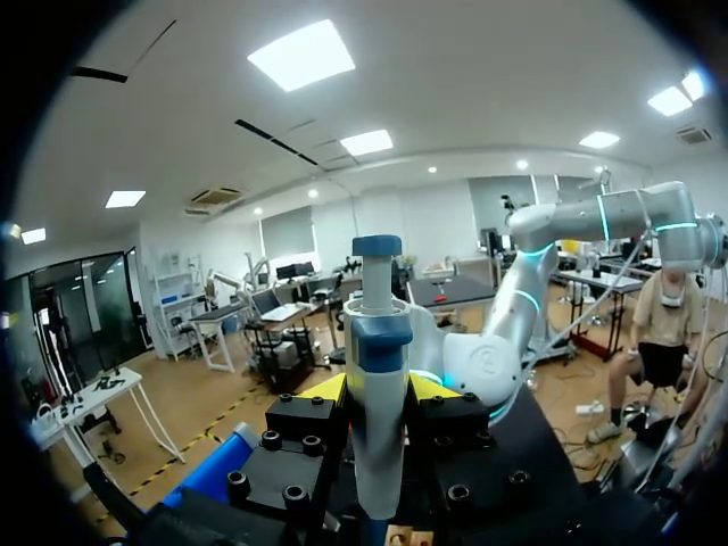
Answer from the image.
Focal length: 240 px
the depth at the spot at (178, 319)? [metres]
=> Approx. 3.12 meters
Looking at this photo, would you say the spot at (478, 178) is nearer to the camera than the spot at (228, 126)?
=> No
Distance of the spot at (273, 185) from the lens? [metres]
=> Approx. 3.74 meters
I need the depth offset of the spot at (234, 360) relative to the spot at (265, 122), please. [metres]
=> Approx. 1.19 meters
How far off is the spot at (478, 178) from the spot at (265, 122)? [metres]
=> Approx. 4.53 meters
